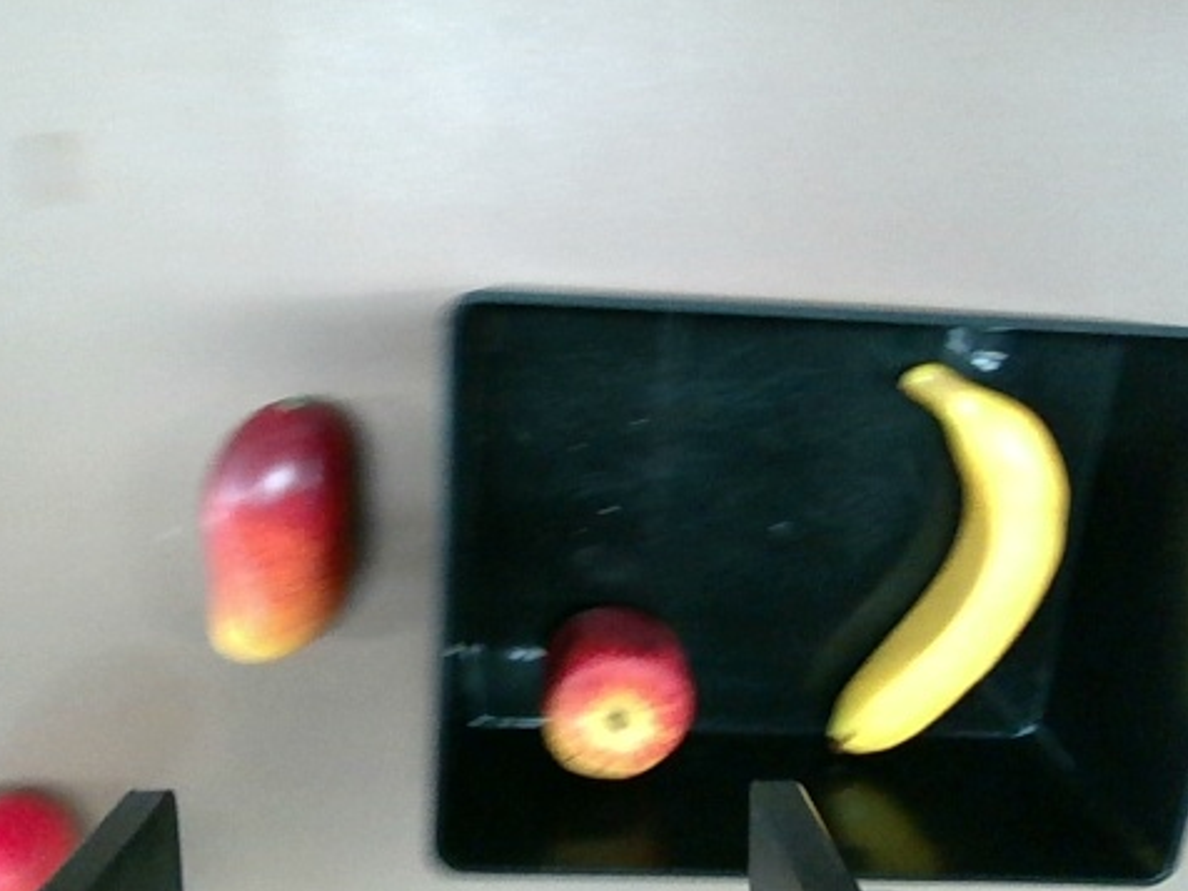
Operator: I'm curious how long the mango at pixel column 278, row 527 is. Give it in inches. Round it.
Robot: Looks like 4 inches.
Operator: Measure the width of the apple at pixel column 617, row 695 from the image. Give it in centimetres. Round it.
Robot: My estimate is 7 centimetres.
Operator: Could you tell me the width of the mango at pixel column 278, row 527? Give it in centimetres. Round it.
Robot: Close to 7 centimetres.
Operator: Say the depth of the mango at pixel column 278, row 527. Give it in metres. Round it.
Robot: The depth is 0.40 metres.
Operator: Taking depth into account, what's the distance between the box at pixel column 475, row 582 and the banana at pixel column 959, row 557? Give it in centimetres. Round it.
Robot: Around 24 centimetres.
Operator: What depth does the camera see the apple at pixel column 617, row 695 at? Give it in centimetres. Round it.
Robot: Roughly 42 centimetres.
